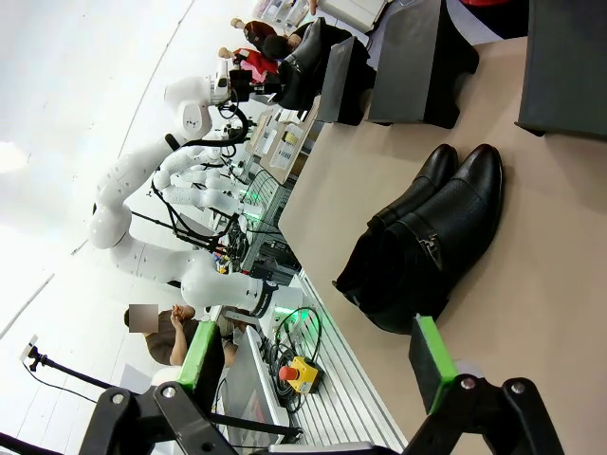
(1) Tell me the distance between the camera and the point at x=52, y=263.
Solution: 3.37 m
(2) Tell me the distance between the camera and the point at x=99, y=269.
Solution: 3.82 m
(3) Tell me the distance between the camera and the point at x=317, y=30.
Solution: 0.84 m
